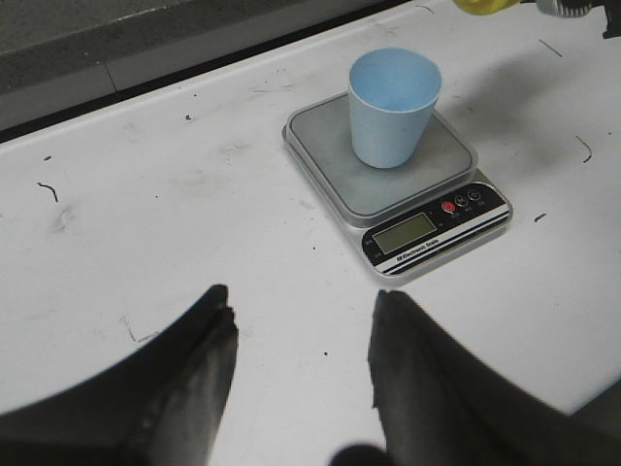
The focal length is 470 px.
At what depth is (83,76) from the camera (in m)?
0.503

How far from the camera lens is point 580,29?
614 mm

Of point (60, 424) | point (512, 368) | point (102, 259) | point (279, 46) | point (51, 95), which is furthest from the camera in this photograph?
point (279, 46)

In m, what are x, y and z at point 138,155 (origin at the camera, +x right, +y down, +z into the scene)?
(-0.180, -0.058, 0.496)

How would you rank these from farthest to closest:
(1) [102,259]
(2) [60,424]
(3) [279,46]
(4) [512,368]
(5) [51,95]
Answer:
(3) [279,46], (5) [51,95], (1) [102,259], (4) [512,368], (2) [60,424]

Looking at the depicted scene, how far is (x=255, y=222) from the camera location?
0.447 metres

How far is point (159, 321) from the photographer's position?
393 millimetres

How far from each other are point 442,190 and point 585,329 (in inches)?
6.30

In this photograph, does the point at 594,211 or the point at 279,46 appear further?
the point at 279,46

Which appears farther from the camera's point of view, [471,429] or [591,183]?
[591,183]

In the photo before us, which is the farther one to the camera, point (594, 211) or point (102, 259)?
point (594, 211)

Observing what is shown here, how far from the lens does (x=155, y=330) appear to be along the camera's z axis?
389 millimetres

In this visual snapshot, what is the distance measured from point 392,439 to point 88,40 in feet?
1.583

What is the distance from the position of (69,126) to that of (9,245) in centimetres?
14.9

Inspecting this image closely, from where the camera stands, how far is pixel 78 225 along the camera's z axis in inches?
17.60

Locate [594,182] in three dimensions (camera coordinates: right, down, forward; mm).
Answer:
(279, -29, 474)

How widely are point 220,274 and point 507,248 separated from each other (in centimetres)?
25.7

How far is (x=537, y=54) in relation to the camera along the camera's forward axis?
1.919 feet

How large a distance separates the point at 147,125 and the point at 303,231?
0.220m

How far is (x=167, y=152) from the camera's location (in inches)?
19.60

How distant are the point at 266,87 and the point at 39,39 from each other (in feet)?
0.751

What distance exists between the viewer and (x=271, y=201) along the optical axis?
462 mm

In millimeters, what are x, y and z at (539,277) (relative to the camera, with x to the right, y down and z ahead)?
(197, 57, 414)
